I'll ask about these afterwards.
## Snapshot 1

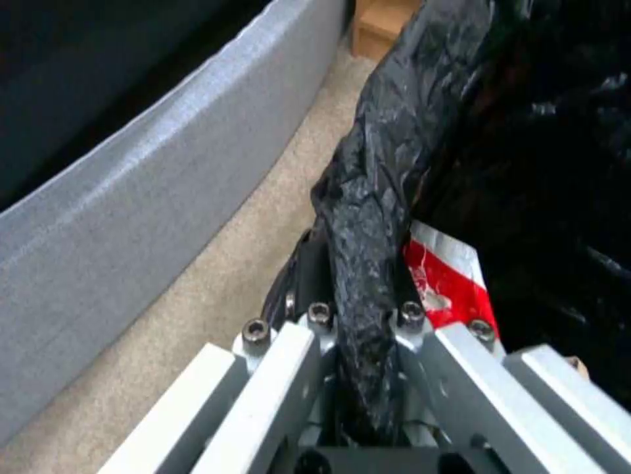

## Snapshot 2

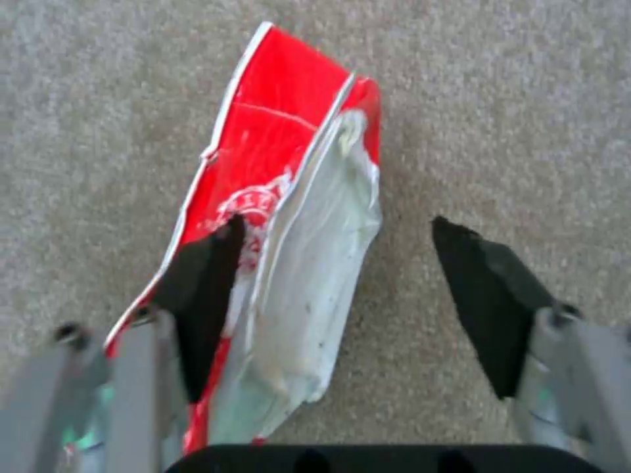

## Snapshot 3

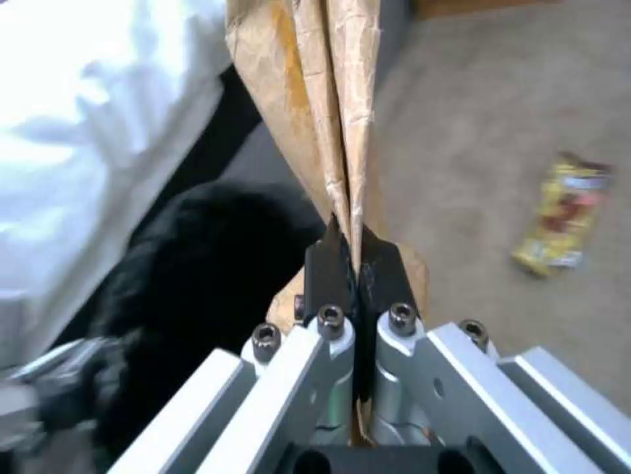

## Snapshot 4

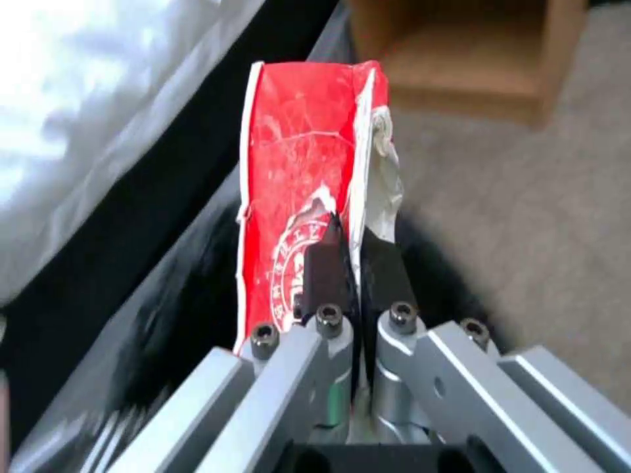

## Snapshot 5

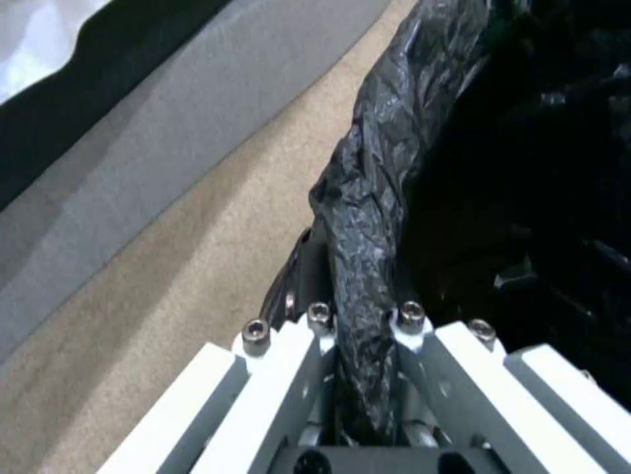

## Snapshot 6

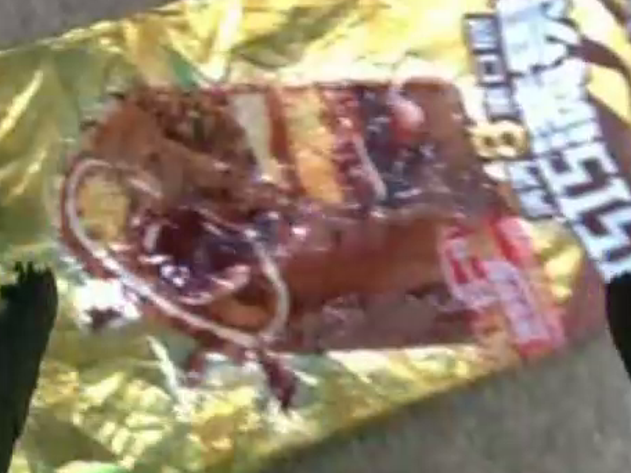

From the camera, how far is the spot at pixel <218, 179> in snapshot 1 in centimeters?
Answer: 46.6 cm
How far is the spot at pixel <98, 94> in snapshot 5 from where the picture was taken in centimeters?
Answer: 31.6 cm
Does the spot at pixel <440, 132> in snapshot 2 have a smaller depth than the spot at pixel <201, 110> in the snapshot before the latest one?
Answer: yes
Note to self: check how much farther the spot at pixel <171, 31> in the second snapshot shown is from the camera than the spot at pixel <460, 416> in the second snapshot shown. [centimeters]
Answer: 2.4 cm
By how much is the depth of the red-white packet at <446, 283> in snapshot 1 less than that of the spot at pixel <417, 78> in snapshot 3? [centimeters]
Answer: 69.0 cm
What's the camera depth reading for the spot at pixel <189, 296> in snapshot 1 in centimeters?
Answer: 46.8 cm
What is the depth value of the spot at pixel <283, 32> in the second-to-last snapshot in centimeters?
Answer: 52.0 cm
